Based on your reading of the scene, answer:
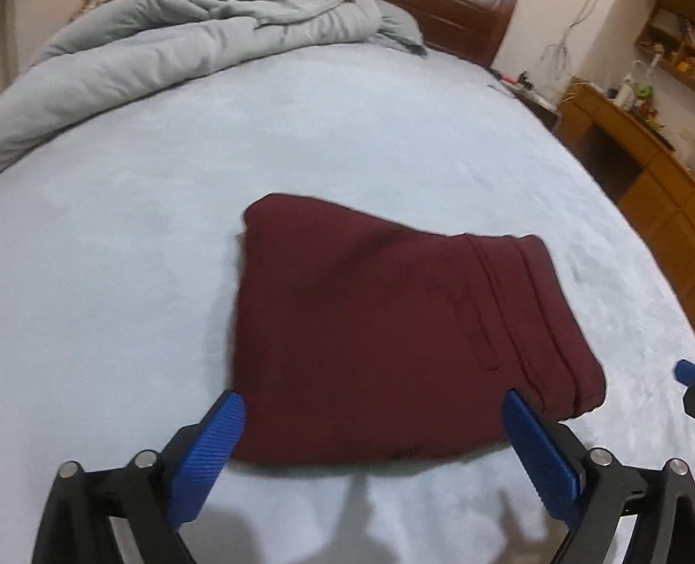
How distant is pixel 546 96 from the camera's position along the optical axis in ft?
6.091

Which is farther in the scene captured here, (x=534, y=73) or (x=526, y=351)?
(x=534, y=73)

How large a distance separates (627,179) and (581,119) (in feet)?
2.011

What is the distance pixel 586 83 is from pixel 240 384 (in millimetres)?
2895

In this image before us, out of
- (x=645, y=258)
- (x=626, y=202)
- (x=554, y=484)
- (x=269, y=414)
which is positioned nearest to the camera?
(x=554, y=484)

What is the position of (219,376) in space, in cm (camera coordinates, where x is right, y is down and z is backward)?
(-9.5, 6.8, -21.7)

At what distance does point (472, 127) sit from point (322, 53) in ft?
1.729

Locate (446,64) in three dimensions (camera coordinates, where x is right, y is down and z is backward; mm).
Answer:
(426, -1004, -1181)

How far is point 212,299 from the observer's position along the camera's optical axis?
0.838 feet

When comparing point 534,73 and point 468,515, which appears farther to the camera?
point 534,73

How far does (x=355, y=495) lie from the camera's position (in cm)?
18.0

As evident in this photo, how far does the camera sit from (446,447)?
179mm

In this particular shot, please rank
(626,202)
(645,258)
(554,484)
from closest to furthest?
(554,484), (645,258), (626,202)

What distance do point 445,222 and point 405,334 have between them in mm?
237

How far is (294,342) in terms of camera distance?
0.199m

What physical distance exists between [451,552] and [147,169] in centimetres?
50.2

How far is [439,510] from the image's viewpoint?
7.10 inches

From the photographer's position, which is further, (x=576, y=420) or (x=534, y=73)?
(x=534, y=73)

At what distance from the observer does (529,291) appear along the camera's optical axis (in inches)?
10.66

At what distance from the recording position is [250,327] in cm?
20.2

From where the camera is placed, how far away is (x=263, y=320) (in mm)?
205

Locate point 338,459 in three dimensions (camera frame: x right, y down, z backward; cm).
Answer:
(-0.7, 10.4, -17.0)

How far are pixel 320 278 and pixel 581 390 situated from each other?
0.243 m
